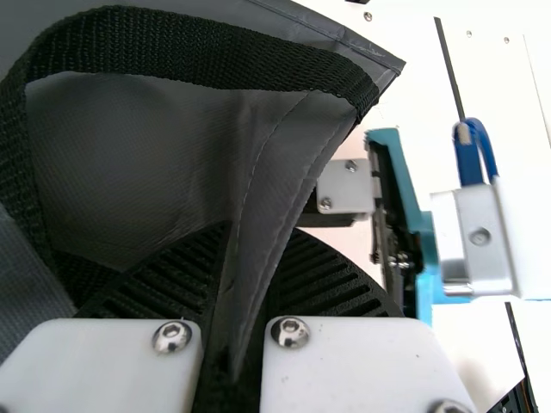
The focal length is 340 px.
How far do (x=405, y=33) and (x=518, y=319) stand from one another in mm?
487

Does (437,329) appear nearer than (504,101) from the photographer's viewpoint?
Yes

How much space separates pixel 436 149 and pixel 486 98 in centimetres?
19.2

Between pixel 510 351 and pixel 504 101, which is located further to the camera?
pixel 504 101

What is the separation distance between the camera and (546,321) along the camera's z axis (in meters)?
0.581

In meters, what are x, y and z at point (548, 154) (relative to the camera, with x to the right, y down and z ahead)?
(0.552, -0.094, 0.670)

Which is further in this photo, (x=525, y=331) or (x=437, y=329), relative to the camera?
(x=525, y=331)

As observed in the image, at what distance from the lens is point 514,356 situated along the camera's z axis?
0.520 metres

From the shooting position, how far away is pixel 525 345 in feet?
1.770

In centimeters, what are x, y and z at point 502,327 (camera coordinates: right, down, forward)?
(35.2, 19.6, 51.5)

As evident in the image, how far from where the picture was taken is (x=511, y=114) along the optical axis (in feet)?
2.021

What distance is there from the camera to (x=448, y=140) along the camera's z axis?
0.507 metres

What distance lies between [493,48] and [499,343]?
0.515 metres

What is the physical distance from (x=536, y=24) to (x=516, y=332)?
0.588 metres

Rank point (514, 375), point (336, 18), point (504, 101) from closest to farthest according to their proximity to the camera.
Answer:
point (336, 18) → point (514, 375) → point (504, 101)

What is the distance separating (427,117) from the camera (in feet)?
1.603

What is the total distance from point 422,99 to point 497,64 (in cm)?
25.4

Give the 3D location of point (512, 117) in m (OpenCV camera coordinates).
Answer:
(0.440, -0.156, 0.616)

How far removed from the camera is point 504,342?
513 mm

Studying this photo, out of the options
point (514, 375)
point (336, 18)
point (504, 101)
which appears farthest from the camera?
point (504, 101)

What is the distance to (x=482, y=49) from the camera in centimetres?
59.3

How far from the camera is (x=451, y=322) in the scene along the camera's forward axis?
45.7 centimetres

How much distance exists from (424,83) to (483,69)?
182mm
